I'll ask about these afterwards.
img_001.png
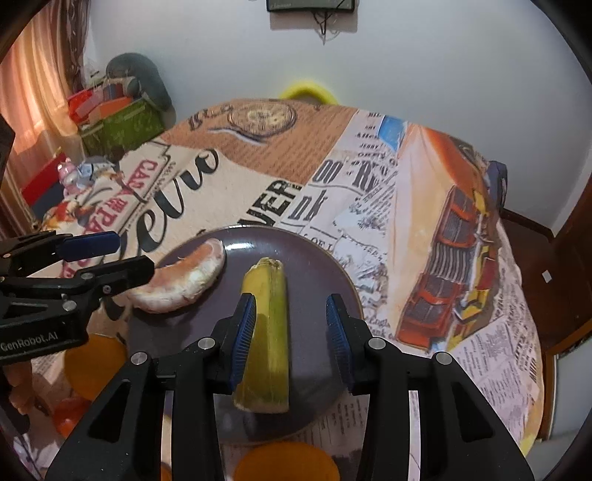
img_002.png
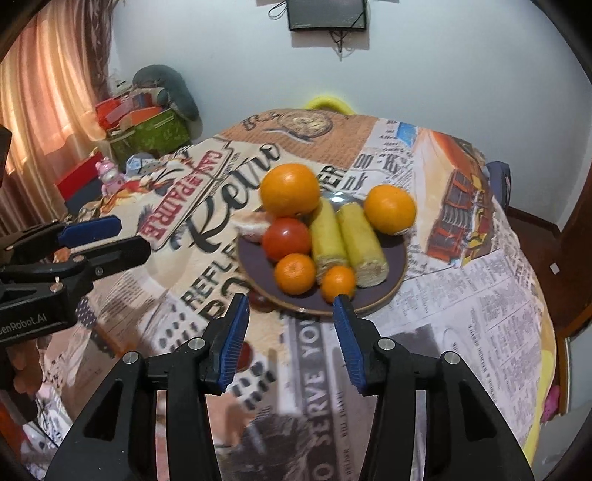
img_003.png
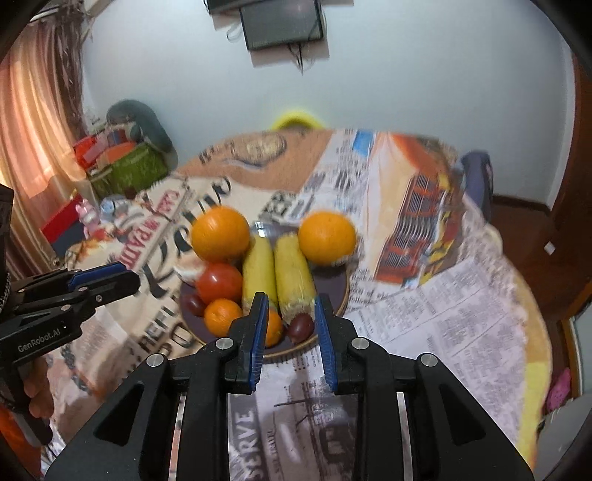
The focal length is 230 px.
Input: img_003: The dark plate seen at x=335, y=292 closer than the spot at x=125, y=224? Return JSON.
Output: {"estimate": true}
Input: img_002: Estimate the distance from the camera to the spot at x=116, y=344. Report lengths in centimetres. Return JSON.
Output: {"estimate_cm": 17.5}
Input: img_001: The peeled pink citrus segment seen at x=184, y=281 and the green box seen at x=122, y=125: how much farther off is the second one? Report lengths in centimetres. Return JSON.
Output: {"estimate_cm": 75.9}
